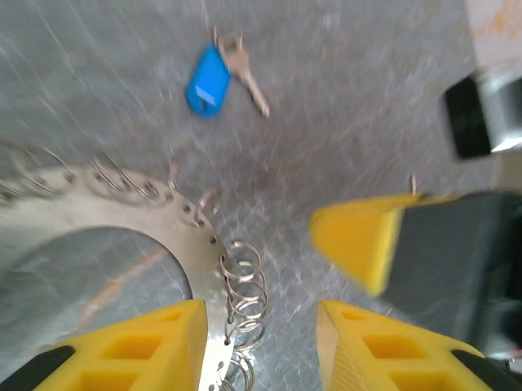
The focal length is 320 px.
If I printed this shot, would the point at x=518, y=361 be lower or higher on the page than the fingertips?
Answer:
lower
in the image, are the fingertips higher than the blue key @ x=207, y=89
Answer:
no
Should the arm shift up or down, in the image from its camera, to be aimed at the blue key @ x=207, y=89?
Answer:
up
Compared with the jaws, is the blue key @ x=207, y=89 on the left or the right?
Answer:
left
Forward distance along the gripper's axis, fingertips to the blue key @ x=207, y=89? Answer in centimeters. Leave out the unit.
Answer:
12
